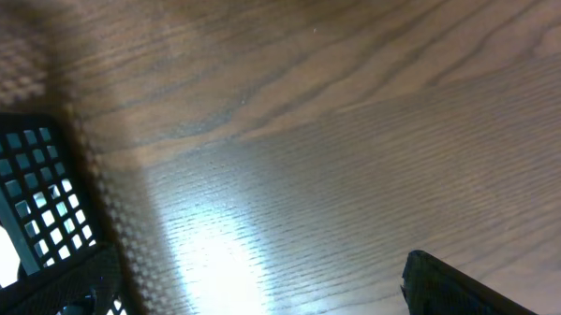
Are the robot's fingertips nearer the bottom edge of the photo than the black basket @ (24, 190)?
yes

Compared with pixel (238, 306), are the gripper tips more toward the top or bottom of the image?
top

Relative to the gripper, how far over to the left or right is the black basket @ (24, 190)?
13 centimetres left

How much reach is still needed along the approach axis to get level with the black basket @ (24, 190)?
approximately 7 centimetres

